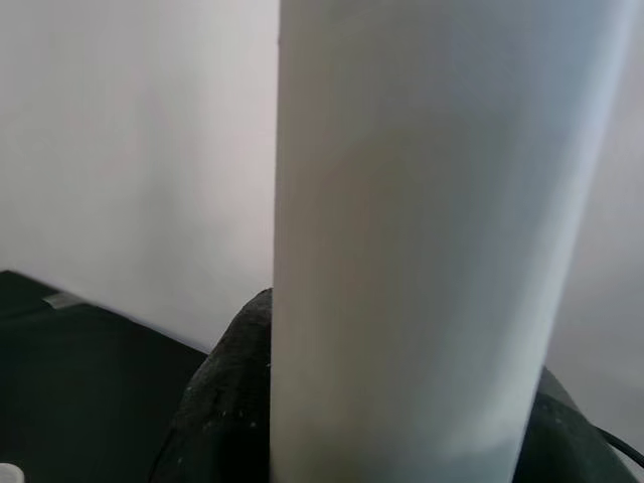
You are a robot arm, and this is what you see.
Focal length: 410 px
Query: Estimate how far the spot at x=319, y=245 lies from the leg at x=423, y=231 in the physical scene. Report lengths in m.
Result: about 0.014m
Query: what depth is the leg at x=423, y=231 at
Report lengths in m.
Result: about 0.054m
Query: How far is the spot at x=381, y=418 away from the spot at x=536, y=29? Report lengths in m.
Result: about 0.055m
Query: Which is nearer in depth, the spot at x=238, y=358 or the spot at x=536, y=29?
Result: the spot at x=536, y=29
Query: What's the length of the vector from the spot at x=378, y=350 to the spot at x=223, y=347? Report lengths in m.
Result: about 0.032m
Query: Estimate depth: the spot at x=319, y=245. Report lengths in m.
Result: about 0.058m
